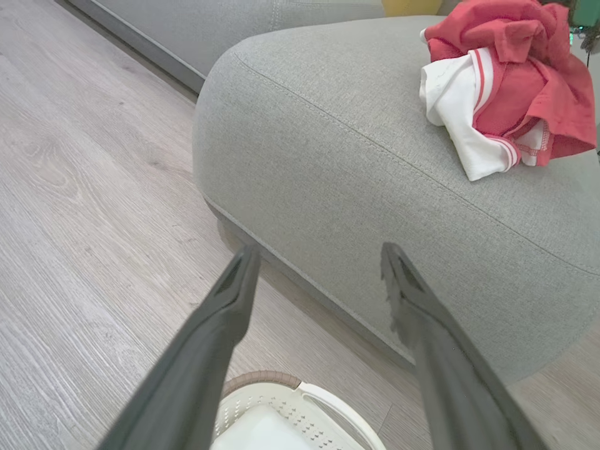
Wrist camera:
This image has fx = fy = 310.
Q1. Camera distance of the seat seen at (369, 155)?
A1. Approximately 31.0 cm.

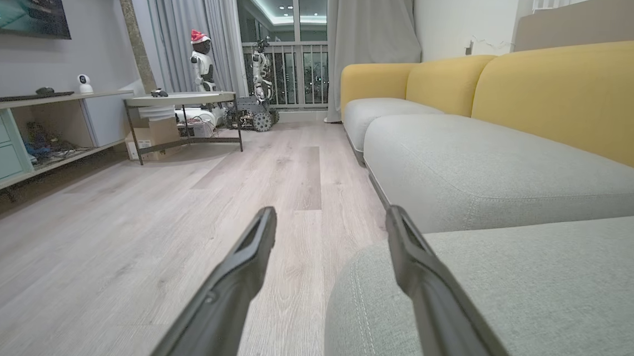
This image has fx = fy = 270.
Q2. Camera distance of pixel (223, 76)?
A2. Approximately 347.4 cm.

